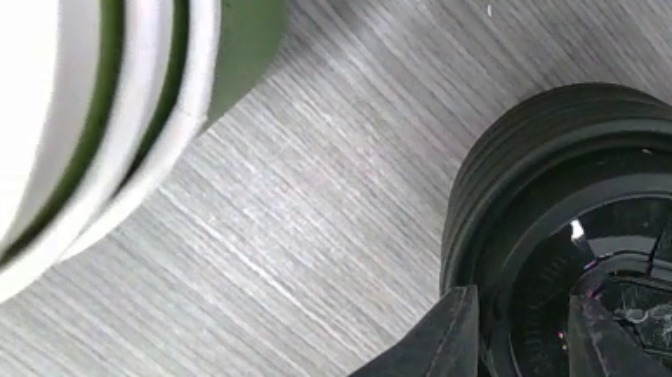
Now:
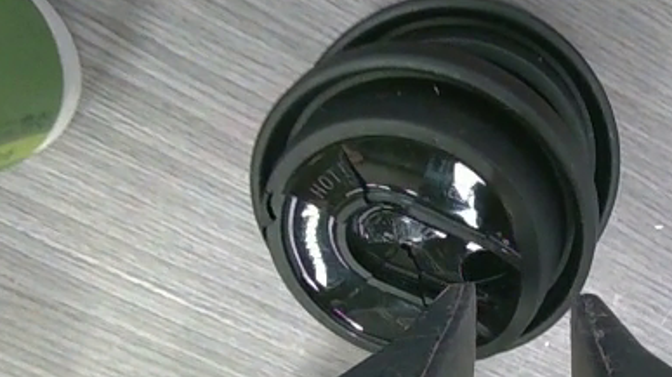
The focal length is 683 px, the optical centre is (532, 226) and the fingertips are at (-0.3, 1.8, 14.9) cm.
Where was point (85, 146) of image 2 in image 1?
[255, 115]
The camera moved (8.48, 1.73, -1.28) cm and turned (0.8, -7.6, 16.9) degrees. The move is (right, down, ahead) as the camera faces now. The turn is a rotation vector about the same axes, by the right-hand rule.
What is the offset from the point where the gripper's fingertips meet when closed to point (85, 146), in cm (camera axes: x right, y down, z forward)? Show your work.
Same point in image 1: (255, 115)
Lens distortion: small
With the camera's turn undone = (255, 115) rotated by (-0.8, 7.6, -16.9) degrees = (337, 198)
Shift in x = 337 − 85 = 252 px
Pixels from centre = 337 − 532 = -195 px
Depth = (focal length × move right − pixels from centre × move ahead) ÷ shift = (683 × 8.48 − (-195) × (-1.28)) ÷ 252 = (5791.84 − 249.6) ÷ 252 = 5542.24 ÷ 252 = 22.0 cm
Right of the camera ≈ -14.6 cm
Down from the camera ≈ -2.6 cm
Offset = (right, down, depth) − fingertips = (-14.6, -2.6, 22.0) − (-0.3, 1.8, 14.9) = (-14.3, -4.4, 7.1) cm
Between the fingers? no
